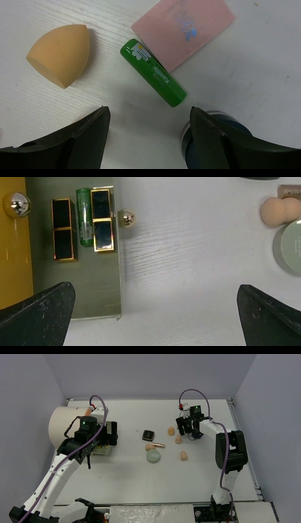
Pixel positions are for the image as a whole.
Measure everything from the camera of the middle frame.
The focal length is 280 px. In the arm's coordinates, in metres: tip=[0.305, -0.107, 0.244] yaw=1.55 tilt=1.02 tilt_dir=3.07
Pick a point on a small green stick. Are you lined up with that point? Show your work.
Small green stick: at (83, 216)
Going straight down, the gripper lands at: (148, 293)
Gap right in the image ≈ -0.078 m
Gap up in the image ≈ 0.087 m
Image right, in the arm's axes = (cos(yaw), sin(yaw)) = (cos(1.55), sin(1.55)) = (0.021, 1.000)
Image up, in the arm's axes = (-sin(yaw), cos(yaw)) = (-1.000, 0.021)
Move = gap right × image right + gap up × image up = -0.078 × (0.021, 1.000) + 0.087 × (-1.000, 0.021) = (-0.089, -0.076) m
Target = tip + move = (0.305, -0.107) + (-0.089, -0.076) = (0.216, -0.183) m
Length of the move = √((-0.089)² + (-0.076)²) = 0.117 m
Lined up (within 0.02 m)? 0.117 ≥ 0.02, so no
